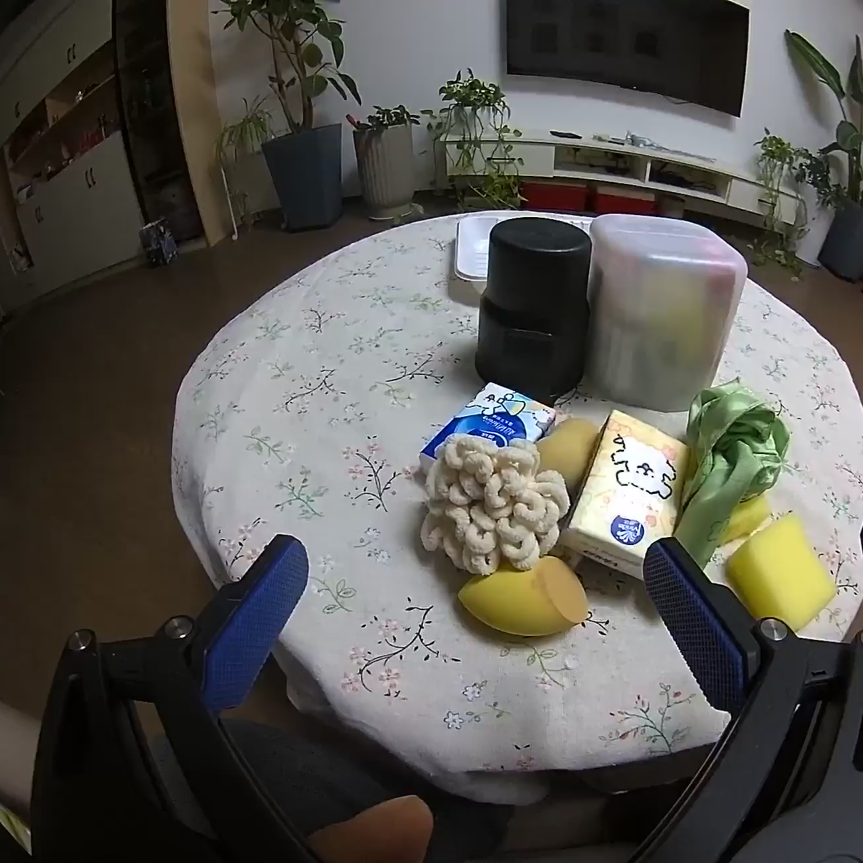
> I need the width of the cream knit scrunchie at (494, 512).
roughly 6.6 centimetres
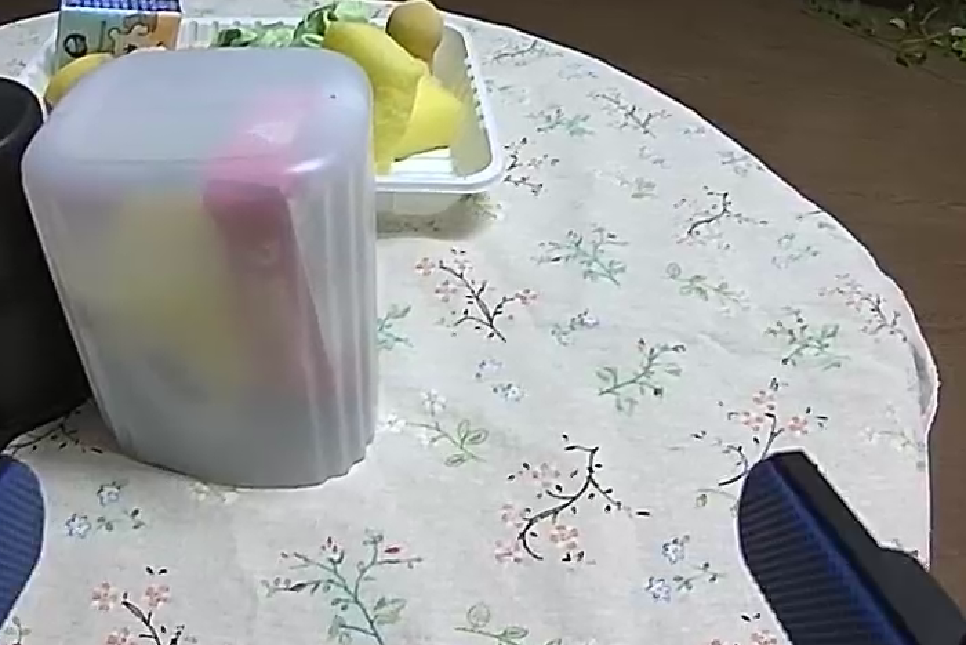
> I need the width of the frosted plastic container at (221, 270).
roughly 10.1 centimetres
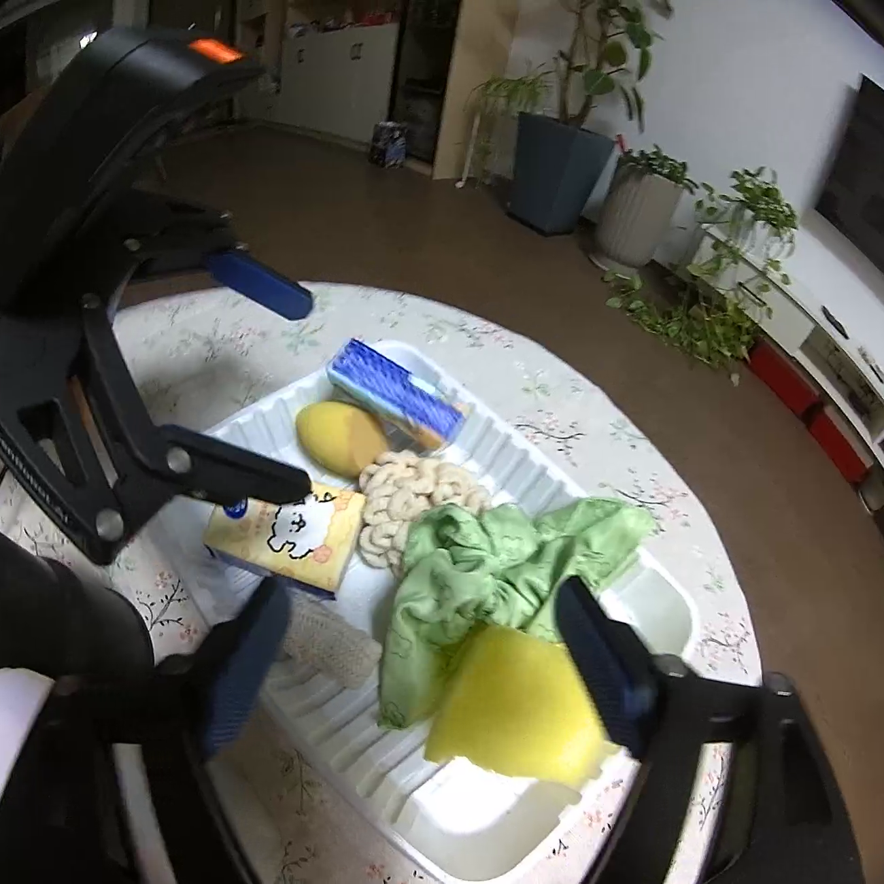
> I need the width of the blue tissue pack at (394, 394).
roughly 2.9 centimetres
